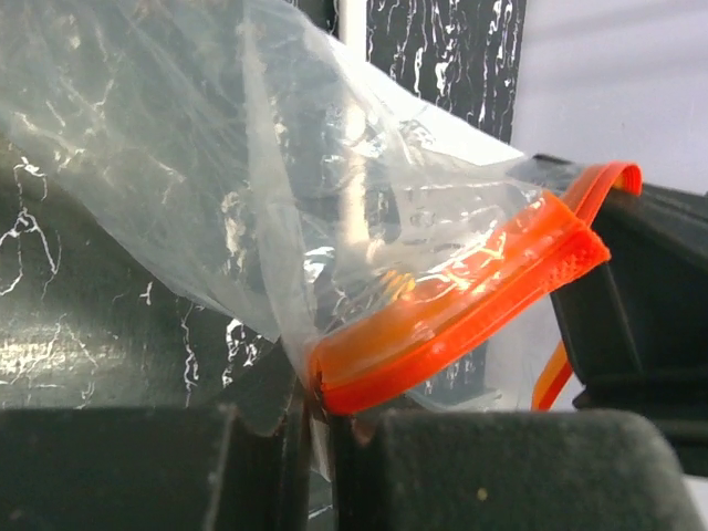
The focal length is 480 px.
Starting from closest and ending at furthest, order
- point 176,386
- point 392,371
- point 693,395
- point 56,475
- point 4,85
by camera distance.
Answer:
point 56,475, point 392,371, point 693,395, point 4,85, point 176,386

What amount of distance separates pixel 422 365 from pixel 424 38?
22.10 inches

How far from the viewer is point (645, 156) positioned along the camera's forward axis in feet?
2.381

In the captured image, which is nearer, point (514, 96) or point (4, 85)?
point (4, 85)

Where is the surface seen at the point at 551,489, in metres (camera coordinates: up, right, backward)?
(-0.014, 0.012, -0.030)

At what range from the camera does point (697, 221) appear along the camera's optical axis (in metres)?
0.138

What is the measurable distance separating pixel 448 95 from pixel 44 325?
530 millimetres

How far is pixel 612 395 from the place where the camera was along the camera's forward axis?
15.7 centimetres

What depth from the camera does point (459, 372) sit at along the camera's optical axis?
0.735m

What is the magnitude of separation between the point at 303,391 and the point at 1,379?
10.24 inches

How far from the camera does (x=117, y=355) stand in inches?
12.37

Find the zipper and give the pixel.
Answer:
(454, 304)

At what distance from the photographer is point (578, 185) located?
0.146 meters

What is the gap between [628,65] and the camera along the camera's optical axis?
29.33 inches

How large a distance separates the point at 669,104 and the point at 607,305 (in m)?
0.710

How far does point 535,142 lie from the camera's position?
0.824m

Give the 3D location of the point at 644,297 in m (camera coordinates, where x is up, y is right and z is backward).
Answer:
(-0.010, 0.088, -0.148)
